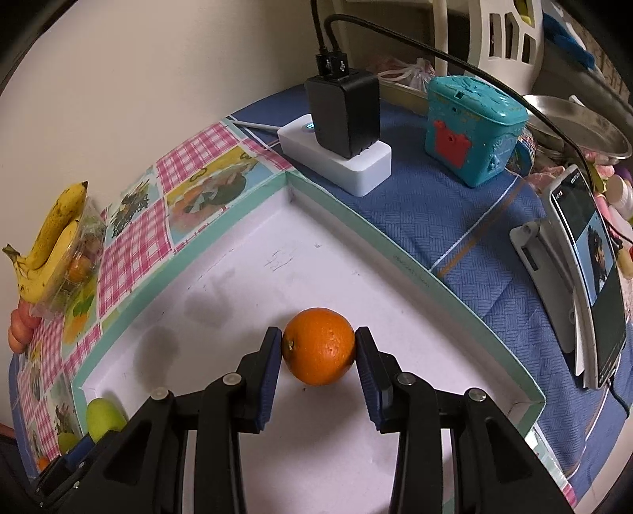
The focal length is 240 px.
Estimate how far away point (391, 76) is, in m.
0.28
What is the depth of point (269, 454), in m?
0.11
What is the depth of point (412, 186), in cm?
18.5
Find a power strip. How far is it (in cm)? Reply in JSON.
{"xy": [359, 174], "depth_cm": 17.4}
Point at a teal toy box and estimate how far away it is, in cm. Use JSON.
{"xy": [473, 128], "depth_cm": 13.3}
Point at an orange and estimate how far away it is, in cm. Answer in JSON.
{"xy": [318, 346], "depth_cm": 9.8}
